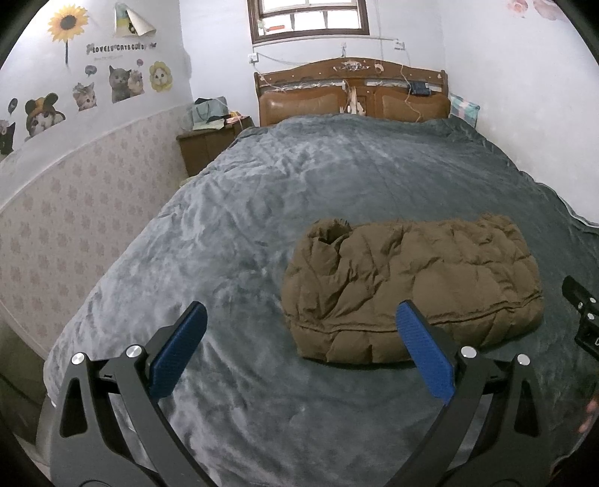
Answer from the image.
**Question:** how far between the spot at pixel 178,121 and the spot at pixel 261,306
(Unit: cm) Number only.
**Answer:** 211.4

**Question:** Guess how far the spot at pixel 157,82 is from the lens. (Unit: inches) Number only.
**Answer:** 54.5

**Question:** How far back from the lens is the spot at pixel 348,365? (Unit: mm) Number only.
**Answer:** 313

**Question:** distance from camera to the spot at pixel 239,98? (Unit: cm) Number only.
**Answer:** 193.1

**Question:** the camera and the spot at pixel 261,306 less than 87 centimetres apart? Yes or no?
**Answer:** yes

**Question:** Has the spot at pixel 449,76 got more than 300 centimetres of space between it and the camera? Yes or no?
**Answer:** no

